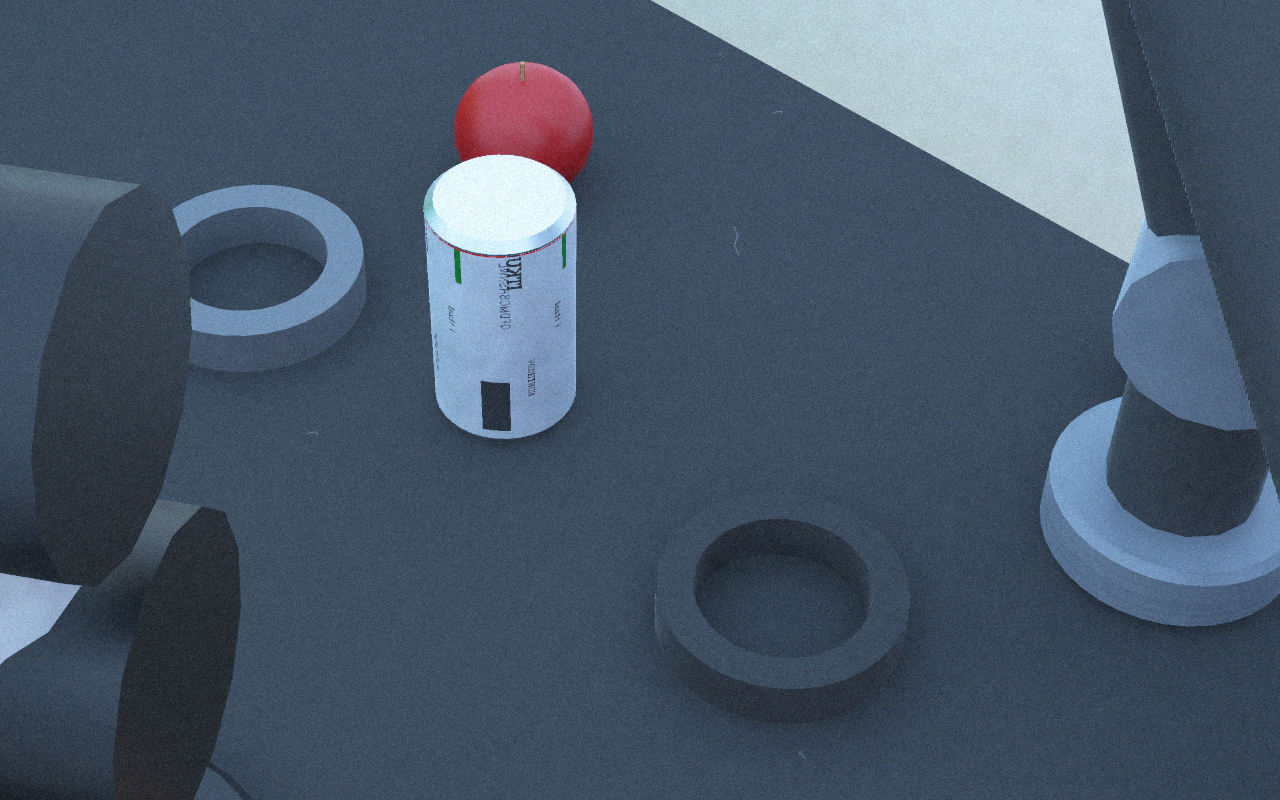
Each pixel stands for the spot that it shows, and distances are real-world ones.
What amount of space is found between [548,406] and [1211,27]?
381mm

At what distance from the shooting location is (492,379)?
3.109 feet

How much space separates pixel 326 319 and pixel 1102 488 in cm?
37.0

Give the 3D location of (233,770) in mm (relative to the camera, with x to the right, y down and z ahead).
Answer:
(-163, 149, 850)

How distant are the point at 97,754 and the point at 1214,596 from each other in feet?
1.610

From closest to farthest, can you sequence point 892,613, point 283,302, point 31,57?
1. point 892,613
2. point 283,302
3. point 31,57

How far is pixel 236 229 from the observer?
1064 millimetres

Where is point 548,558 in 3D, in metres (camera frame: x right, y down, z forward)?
(-0.040, 0.070, 0.932)

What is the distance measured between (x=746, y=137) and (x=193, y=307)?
0.318 metres

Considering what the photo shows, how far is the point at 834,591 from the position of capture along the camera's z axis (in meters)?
0.922

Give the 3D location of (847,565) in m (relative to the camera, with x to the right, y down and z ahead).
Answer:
(0.090, 0.072, 0.919)

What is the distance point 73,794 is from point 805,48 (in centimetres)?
117.3

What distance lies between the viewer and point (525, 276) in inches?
35.68

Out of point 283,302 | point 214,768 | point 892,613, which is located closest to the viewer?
point 214,768

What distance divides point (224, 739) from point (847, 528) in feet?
0.909

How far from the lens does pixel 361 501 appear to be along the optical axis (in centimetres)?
95.3

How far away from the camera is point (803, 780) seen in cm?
85.3

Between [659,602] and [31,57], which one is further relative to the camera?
[31,57]

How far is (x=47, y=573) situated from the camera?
1.795 feet

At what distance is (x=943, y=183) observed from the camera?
1119mm

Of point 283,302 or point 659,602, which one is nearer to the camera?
point 659,602

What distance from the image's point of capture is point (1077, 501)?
915mm

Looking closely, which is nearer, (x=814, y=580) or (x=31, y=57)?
(x=814, y=580)
